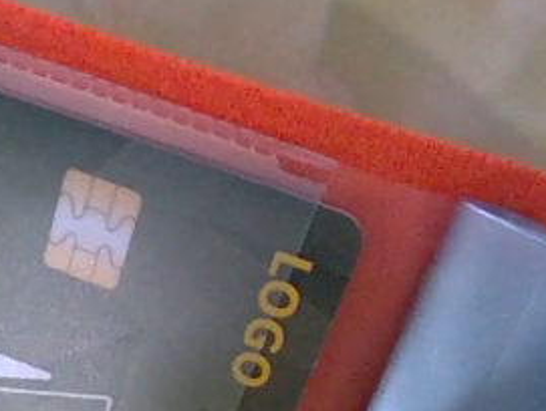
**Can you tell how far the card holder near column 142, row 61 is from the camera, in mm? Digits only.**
79

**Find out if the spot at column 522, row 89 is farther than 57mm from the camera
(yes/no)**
yes

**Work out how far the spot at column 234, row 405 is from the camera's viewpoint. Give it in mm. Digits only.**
78

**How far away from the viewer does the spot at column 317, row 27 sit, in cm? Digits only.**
9.2

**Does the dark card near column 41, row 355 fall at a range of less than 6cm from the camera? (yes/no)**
no

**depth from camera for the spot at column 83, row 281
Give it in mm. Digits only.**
79

